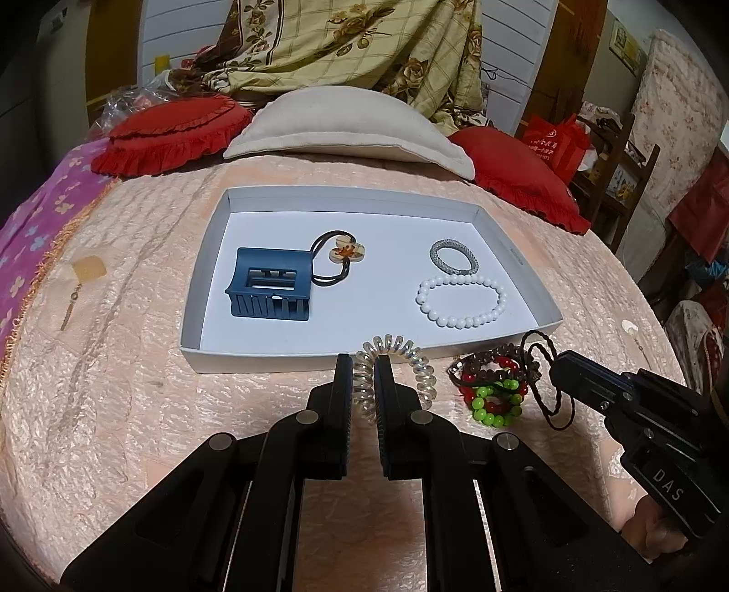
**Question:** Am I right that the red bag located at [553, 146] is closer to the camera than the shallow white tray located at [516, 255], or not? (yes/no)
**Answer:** no

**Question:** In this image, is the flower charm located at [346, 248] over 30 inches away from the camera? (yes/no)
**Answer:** no

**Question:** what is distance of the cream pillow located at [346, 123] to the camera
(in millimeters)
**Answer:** About 395 millimeters from the camera.

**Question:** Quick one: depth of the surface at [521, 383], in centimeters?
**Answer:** Looks like 20.4 centimeters.

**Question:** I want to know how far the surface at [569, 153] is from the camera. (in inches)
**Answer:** Close to 33.0 inches.

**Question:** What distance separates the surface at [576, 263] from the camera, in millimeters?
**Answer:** Depth: 393 millimeters.

